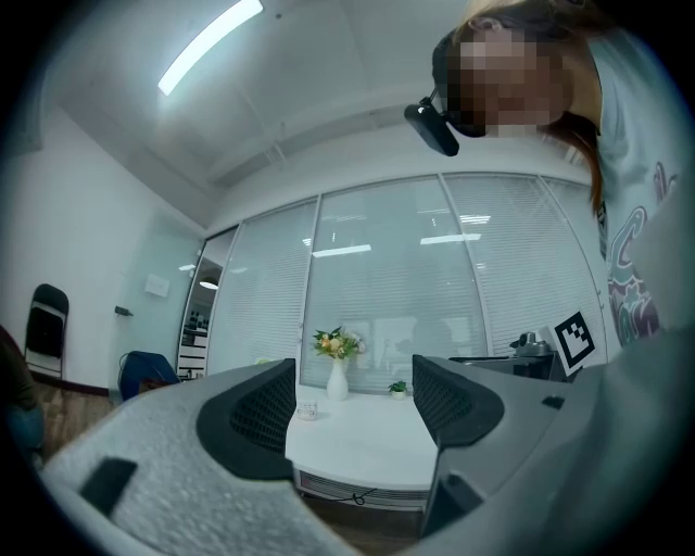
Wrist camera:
Along the camera's viewing axis, the point at [371, 298] is 96 cm out.
The estimated depth of the small potted plant near [399, 388] from the camera is 67 cm.
The direct distance between the small potted plant near [399, 388] and the point at [371, 298] works out to 50 cm.
Measured from the camera, the point at [224, 164] is 177 cm away.
Between the point at [234, 181] and the point at [355, 286], the distance is 290 cm.
From the viewpoint of this photo, the point at [394, 162] is 134 cm away.
Measured from the camera, the point at [234, 181] sits behind the point at [479, 181] by 117 cm.
